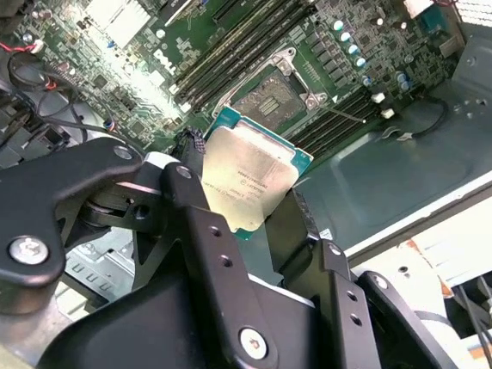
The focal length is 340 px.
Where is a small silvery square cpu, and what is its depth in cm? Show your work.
Position in the image: (250, 175)
Opposite edges: (205, 150), (281, 199)
Apparent span = √((281 − 205)² + (199 − 150)²) = 90 px
Real span ≈ 4.2 cm
Distance = focal length × real span / apparent span = 340 × 4.2 / 90 = 15.9 cm
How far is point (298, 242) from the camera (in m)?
0.134
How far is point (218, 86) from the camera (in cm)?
33.8
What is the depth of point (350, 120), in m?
0.353
